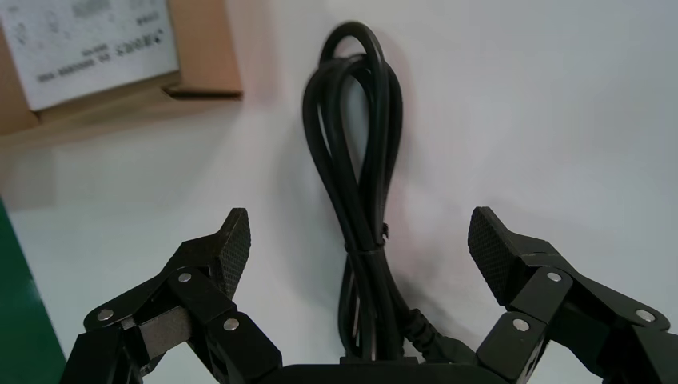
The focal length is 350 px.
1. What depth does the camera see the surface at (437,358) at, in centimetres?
around 15.8 centimetres
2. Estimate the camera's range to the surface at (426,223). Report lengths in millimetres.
around 174 millimetres
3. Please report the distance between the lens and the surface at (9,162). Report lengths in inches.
around 10.5 inches
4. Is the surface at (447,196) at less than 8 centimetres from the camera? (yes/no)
no
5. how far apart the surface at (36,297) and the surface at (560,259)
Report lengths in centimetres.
around 39.2 centimetres
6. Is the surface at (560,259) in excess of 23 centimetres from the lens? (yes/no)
no
